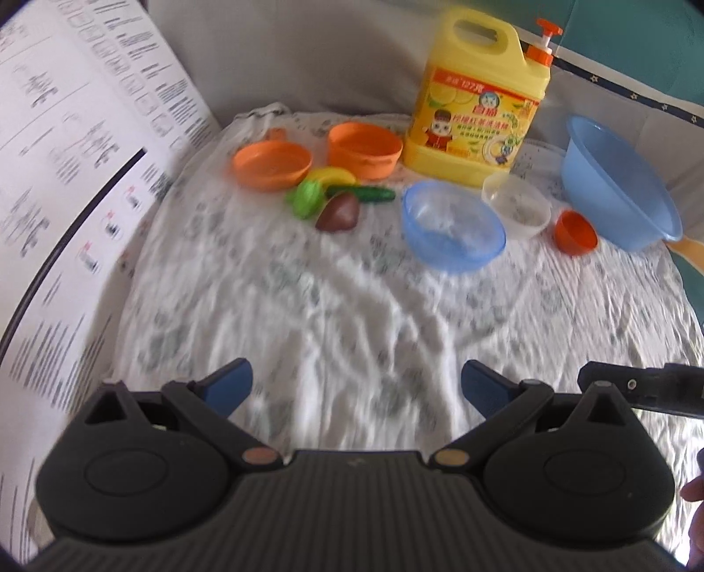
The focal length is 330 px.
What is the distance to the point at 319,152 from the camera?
39.8 centimetres

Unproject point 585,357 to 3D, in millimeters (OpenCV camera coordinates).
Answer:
(240, 77, 273)

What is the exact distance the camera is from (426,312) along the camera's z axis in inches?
10.87

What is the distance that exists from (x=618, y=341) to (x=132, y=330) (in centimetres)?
50.6

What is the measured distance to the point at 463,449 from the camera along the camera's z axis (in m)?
0.063

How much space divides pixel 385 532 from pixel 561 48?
61.7 cm

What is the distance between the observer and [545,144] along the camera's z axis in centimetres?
47.9

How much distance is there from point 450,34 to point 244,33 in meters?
0.338

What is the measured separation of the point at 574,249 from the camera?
34.1 cm

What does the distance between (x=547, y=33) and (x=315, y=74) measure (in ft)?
1.168

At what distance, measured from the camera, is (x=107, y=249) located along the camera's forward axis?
269 millimetres

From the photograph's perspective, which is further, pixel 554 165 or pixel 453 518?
pixel 554 165

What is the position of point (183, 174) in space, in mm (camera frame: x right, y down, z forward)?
(-226, -142, 373)

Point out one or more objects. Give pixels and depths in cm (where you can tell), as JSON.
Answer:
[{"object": "small clear bowl", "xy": [516, 205]}, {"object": "big blue basin", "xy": [615, 185], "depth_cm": 32.4}, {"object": "yellow detergent jug", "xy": [478, 101], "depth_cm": 31.9}, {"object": "little orange cup", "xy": [574, 232], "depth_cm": 36.8}, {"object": "blue translucent bowl", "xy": [453, 230], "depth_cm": 35.0}, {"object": "orange plate", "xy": [273, 166], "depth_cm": 36.8}]

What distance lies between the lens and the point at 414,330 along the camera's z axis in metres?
0.265

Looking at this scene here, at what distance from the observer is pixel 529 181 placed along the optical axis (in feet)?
1.490

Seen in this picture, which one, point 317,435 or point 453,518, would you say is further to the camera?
point 317,435
